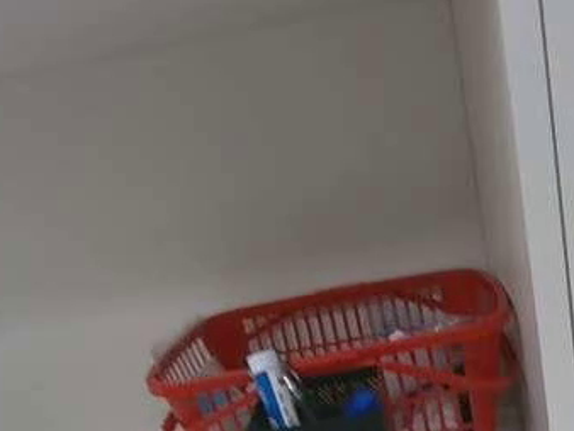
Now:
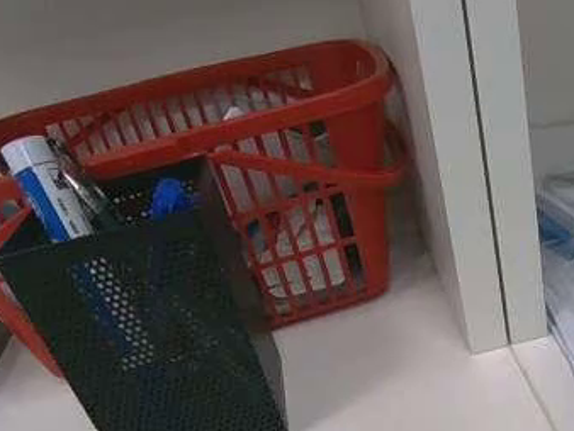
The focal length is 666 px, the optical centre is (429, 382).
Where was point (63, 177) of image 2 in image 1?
[282, 377]
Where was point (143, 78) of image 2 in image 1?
[316, 288]
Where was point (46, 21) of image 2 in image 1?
[256, 249]
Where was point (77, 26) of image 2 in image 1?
[277, 252]
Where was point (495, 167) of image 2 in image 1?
out of view
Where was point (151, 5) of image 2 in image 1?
[331, 240]
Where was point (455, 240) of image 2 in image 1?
out of view
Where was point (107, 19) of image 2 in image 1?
[299, 248]
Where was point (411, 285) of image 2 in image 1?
out of view
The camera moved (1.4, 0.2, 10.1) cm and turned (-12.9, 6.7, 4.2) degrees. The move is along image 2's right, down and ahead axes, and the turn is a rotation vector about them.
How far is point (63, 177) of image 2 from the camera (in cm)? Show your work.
Match in image 1: (282, 377)
Lens distortion: small
Without the rotation = (282, 377) rotated by (12.9, -6.7, -4.2) degrees = (187, 236)
Shift in x = 187 - 63 = 124 px
Pixels from centre = 187 - 429 = -242 px
Depth = (focal length * move right - pixels from centre * move ahead) / shift = (666 * 1.4 - (-242) * 10.1) / 124 = (932.4 - (-2444.2)) / 124 = 3376.6 / 124 = 27.2 cm
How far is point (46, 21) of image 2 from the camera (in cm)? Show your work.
Match in image 1: (256, 249)
Lens distortion: too large to triangulate
Depth by eye ~ 41.0 cm
